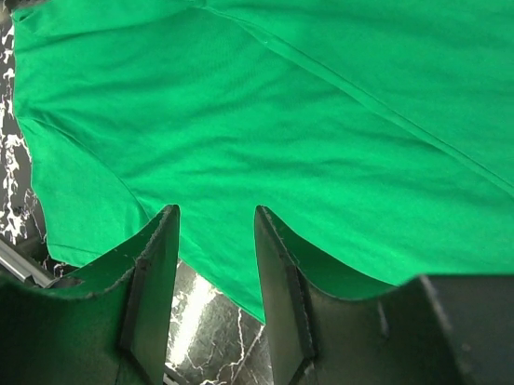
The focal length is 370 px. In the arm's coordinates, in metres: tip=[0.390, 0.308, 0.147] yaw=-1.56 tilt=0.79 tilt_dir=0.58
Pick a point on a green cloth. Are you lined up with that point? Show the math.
Green cloth: pixel (290, 78)
Where the gripper would land if lowered vertically: (304, 155)
Gap right in the image ≈ -0.010 m
Gap up in the image ≈ 0.054 m
Image right, in the arm's axes = (cos(yaw), sin(yaw)) = (cos(-1.56), sin(-1.56)) = (0.011, -1.000)
Image up, in the arm's axes = (-sin(yaw), cos(yaw)) = (1.000, 0.011)
Move = gap right * image right + gap up * image up = -0.010 * (0.011, -1.000) + 0.054 * (1.000, 0.011) = (0.054, 0.011) m
New position = tip + move = (0.390, 0.308) + (0.054, 0.011) = (0.444, 0.319) m
Distance to move = sqrt(0.054^2 + 0.011^2) = 0.055 m
Lined up (within 0.02 m)? 0.055 >= 0.02, so no
